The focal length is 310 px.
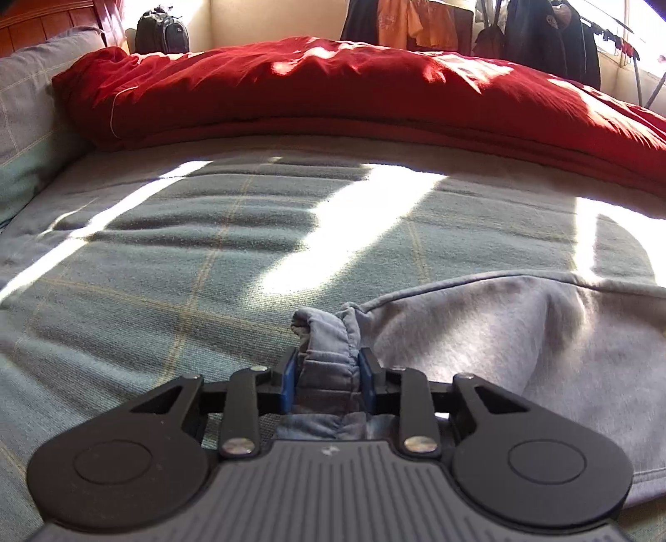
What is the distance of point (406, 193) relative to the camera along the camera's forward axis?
29.7 cm

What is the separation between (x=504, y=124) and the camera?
0.379 metres

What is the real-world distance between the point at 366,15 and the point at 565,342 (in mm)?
1523

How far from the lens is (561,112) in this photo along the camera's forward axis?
352mm

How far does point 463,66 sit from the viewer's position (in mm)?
418

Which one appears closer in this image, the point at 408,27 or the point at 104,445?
the point at 104,445

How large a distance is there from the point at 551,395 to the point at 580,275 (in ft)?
0.410

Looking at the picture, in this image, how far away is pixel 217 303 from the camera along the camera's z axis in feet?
0.633

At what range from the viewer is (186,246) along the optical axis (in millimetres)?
238

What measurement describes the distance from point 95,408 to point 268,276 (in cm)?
14.6

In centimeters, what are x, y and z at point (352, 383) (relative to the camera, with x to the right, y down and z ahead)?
(1.0, 4.6, 13.4)

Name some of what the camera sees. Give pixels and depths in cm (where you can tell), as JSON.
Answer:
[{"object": "green checked bedspread", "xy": [166, 271], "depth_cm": 21.5}, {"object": "dark backpack", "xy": [161, 31]}, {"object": "pillow", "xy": [25, 116]}, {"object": "grey trousers", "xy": [520, 333], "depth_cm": 16.5}, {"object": "red duvet", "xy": [333, 96], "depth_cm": 39.3}]

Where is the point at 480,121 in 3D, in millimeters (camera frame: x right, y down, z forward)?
(228, -240, 383)

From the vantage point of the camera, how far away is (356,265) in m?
0.220

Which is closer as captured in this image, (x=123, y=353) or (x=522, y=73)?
(x=123, y=353)

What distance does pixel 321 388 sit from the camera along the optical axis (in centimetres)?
13.1

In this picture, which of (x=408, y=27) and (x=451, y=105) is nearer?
(x=451, y=105)

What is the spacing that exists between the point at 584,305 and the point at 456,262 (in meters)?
0.118
